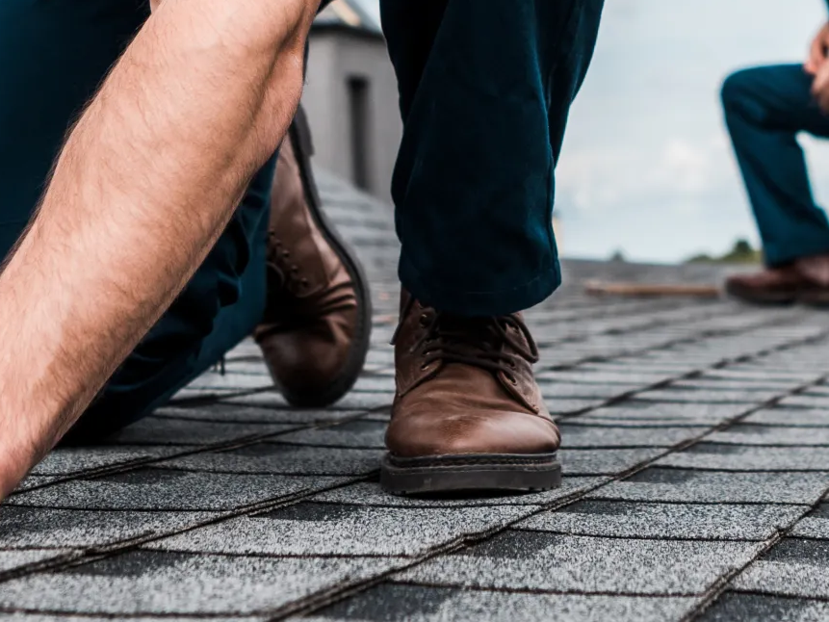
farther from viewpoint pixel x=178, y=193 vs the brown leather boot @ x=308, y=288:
brown leather boot @ x=308, y=288
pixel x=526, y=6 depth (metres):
1.23
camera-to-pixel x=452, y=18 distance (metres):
1.23
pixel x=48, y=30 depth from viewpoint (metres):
1.37
